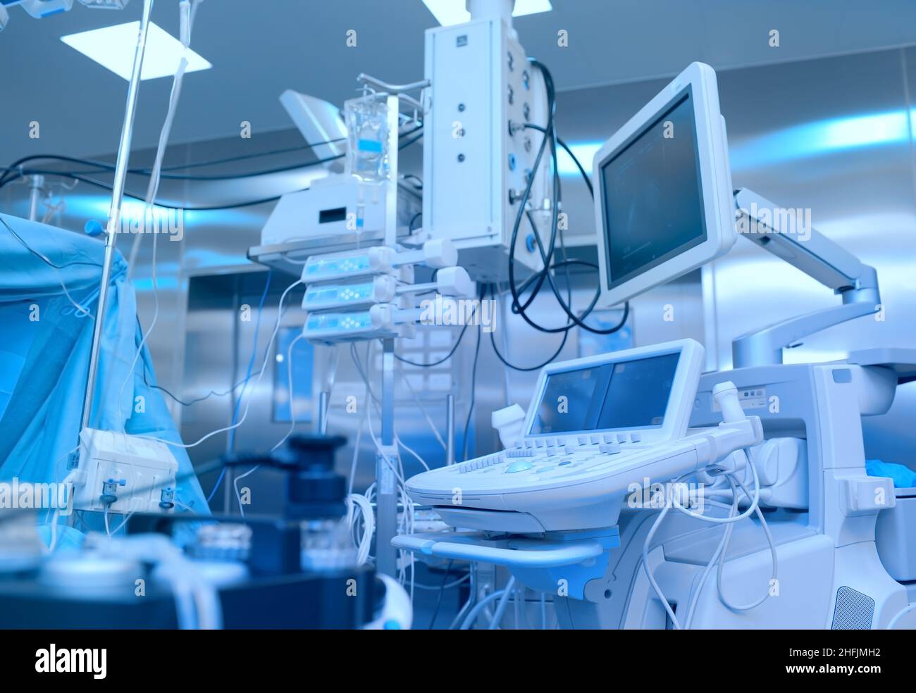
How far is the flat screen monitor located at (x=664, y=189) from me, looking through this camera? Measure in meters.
about 1.671 m

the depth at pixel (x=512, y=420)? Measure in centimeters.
about 171.8 cm

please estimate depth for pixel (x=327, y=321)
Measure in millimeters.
about 1880 mm

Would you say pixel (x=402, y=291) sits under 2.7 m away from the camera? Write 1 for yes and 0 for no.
1

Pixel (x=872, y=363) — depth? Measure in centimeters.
about 160.1 cm

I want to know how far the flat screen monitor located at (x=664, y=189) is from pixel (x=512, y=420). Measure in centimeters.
about 44.6 cm

